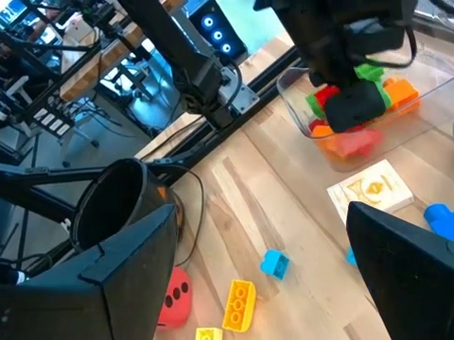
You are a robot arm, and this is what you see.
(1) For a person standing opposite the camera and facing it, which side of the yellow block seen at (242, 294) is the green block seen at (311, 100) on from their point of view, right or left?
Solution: left
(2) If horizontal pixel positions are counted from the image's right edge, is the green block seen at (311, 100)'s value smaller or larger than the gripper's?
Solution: smaller
